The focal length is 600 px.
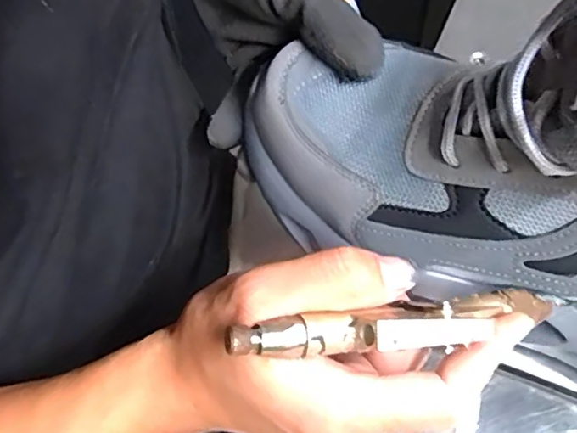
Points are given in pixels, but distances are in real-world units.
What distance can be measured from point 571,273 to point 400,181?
0.252 ft

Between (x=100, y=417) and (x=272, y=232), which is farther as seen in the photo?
(x=272, y=232)

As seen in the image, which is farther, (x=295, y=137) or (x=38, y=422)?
(x=295, y=137)

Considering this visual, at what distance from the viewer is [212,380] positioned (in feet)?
0.703

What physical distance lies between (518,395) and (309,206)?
0.132 m

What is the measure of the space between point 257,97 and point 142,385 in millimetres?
143

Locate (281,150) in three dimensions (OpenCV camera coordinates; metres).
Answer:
(-0.003, -0.032, 0.289)

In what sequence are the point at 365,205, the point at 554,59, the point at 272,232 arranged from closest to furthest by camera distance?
the point at 554,59 < the point at 365,205 < the point at 272,232

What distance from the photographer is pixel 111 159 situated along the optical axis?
27.9 cm

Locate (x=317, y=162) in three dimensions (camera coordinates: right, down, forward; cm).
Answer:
(1.3, -2.4, 27.2)

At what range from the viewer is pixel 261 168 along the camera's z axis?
304 mm

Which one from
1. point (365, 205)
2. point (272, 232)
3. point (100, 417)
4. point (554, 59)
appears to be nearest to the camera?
point (554, 59)

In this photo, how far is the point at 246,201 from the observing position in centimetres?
41.5

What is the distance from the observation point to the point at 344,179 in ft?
0.872

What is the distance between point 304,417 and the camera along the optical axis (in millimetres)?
198

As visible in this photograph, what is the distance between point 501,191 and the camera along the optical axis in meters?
0.232

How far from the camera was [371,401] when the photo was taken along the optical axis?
199 mm

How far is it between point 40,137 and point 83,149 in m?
0.026

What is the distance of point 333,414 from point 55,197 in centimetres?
14.7

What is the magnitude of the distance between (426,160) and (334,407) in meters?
0.109

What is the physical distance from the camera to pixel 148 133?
0.297m

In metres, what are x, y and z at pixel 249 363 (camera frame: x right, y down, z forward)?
(-0.013, 0.049, 0.201)

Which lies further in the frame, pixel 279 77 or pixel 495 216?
pixel 279 77
